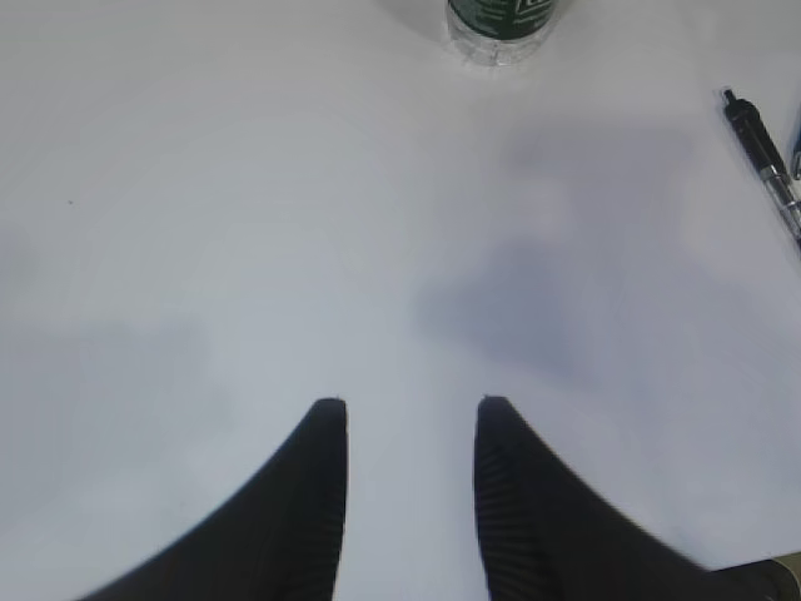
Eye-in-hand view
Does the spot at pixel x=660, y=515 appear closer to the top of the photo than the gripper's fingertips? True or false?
False.
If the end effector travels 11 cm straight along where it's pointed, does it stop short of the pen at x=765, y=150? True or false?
True.
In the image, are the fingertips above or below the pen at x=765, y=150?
The fingertips appear below the pen at x=765, y=150 in the image.
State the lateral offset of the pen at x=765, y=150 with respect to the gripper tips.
Approximately 200 mm to the right.
